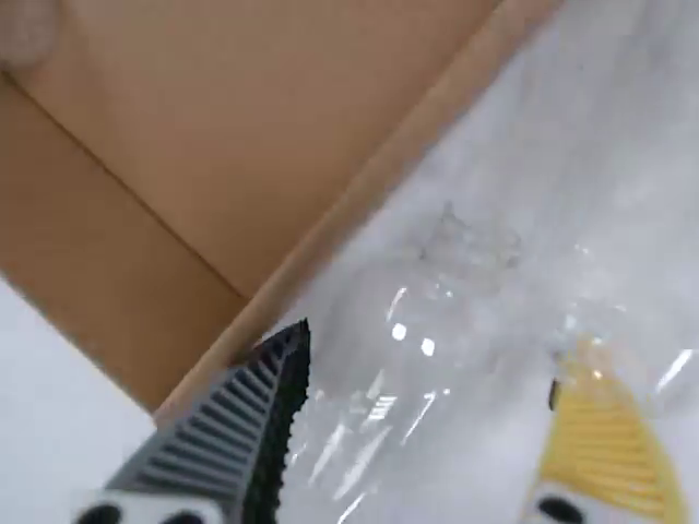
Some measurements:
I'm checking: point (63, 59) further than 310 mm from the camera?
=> no
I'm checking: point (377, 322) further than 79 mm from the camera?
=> yes
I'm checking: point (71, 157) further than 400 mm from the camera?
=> no
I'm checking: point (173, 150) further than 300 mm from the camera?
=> no
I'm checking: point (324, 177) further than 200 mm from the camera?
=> no
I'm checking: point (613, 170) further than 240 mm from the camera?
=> no
